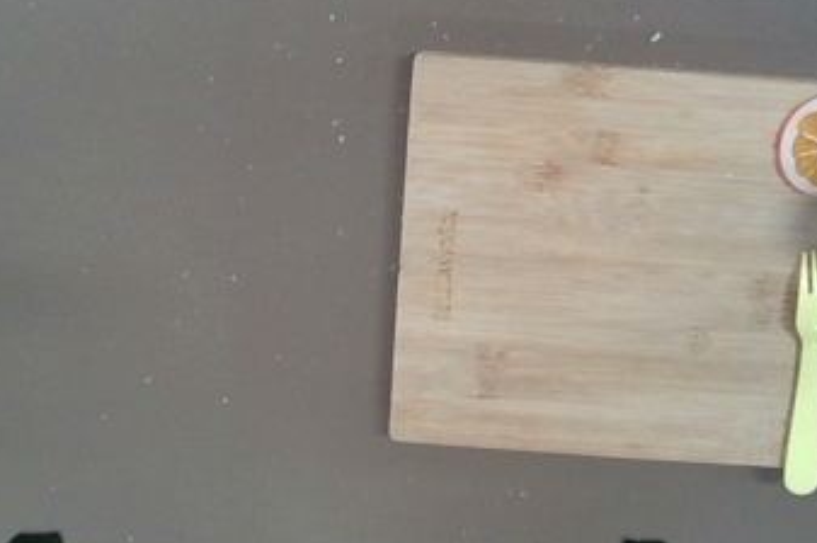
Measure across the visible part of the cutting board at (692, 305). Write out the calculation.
Actual size: about 23.7 cm
Endpoints: (681, 461), (710, 74)
Size in the image = sqrt((710 - 681)^2 + (461 - 74)^2) = 388 px
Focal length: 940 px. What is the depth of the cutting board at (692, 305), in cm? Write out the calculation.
Depth = focal length * actual size / size in the image = 940 * 23.7 / 388 = 57.4 cm
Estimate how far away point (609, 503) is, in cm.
60.4
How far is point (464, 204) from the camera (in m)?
0.534
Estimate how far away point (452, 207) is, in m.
0.535
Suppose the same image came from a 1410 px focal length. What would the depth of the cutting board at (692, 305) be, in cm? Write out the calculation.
Depth = focal length * actual size / size in the image = 1410 * 23.7 / 388 = 86.1 cm
